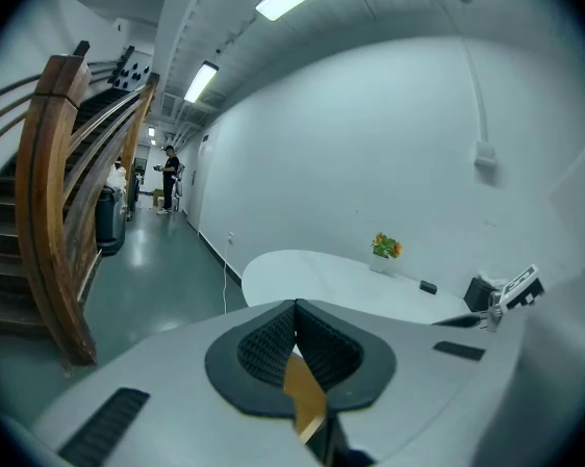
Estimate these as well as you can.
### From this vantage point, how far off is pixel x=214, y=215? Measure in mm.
1961

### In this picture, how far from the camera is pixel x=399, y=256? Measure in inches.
23.8

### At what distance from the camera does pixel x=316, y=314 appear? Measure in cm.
8.9

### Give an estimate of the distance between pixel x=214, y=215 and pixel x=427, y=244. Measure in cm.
215.7

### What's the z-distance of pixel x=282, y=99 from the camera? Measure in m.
1.136

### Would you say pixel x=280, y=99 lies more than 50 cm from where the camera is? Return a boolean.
true

